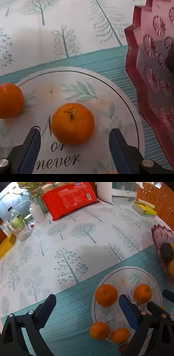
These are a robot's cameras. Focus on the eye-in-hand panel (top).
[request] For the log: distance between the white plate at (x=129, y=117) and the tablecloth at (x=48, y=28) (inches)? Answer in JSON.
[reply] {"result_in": 7.7}
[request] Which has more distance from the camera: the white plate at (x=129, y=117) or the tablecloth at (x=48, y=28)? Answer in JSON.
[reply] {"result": "tablecloth"}
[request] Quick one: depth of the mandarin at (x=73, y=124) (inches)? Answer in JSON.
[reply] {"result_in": 5.8}
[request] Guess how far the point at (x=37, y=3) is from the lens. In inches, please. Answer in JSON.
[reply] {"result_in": 11.9}
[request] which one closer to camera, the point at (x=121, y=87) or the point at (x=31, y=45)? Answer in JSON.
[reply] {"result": "point at (x=121, y=87)"}
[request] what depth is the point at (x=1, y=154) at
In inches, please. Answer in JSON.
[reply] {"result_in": 6.7}
